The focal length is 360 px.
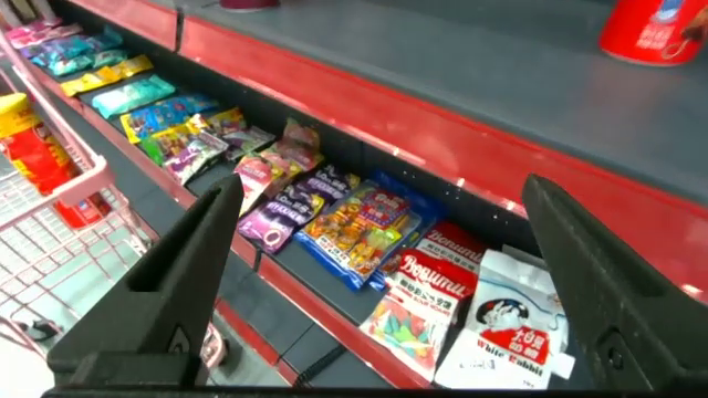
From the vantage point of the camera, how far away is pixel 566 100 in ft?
0.786

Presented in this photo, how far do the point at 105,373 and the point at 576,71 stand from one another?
0.327 m

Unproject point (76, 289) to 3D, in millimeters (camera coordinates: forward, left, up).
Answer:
(1184, 906, -292)

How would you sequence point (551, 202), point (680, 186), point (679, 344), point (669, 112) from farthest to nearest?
point (669, 112), point (680, 186), point (551, 202), point (679, 344)

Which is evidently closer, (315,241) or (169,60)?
(315,241)

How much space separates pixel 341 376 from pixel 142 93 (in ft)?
3.210

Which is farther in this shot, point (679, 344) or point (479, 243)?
point (479, 243)

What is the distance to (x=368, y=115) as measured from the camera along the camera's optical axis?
0.269 metres

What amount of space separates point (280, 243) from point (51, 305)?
0.967 meters

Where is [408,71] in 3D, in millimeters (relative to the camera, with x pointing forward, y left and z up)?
(269, -40, 95)

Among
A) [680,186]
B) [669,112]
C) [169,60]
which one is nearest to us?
[680,186]

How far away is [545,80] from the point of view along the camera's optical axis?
26.3 centimetres

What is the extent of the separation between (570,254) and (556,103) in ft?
0.571

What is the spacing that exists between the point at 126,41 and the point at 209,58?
1281 mm

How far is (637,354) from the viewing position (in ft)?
0.237

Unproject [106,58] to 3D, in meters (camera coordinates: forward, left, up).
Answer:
(1.278, 0.875, 0.503)

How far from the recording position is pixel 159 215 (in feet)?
4.242

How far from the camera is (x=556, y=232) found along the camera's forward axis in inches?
4.21

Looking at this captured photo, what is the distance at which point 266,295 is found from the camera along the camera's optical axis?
1.080 metres

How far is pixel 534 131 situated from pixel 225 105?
1029 millimetres

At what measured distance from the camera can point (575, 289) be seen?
9.7 cm

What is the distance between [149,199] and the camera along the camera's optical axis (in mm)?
1345
